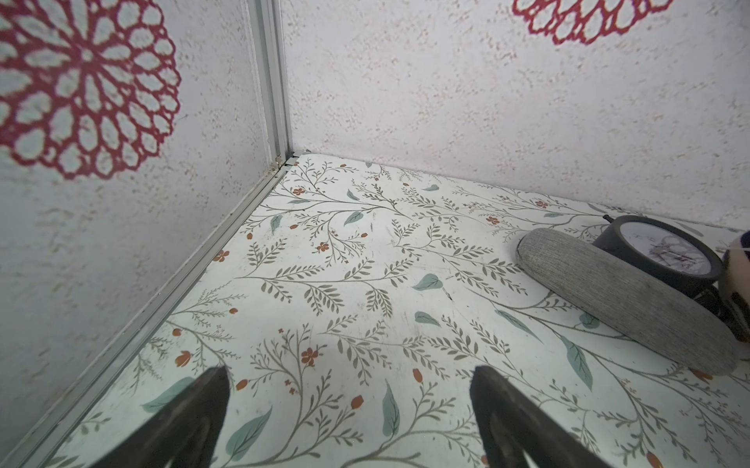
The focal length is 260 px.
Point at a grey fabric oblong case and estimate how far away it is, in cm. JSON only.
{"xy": [625, 308], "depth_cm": 22.1}
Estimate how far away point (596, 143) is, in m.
0.37
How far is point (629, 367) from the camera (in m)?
0.21
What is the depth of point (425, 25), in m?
0.35
